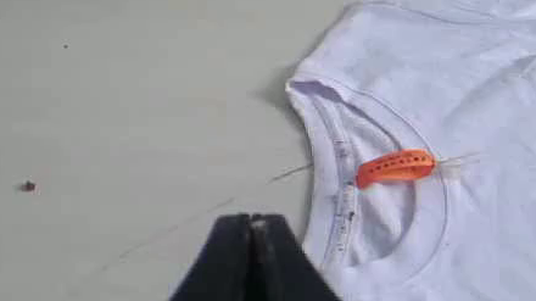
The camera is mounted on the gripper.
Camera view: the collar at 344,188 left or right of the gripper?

right

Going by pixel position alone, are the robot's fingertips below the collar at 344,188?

yes

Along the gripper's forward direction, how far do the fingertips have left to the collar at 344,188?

approximately 9.0 in

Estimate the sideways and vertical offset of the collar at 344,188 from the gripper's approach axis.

2.4 in to the right, then 4.3 in down

